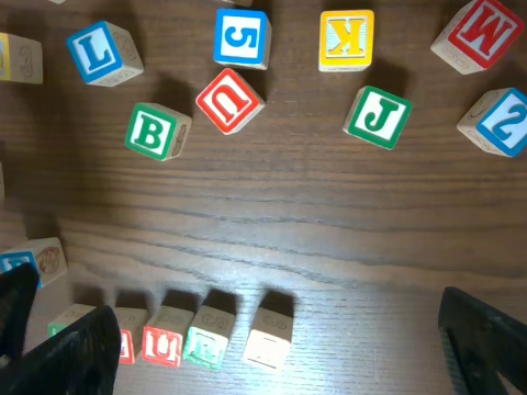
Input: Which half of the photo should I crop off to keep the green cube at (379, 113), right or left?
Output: left
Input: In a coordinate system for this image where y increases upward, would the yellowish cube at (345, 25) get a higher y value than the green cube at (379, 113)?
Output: yes
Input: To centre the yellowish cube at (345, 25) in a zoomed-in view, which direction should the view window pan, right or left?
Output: right
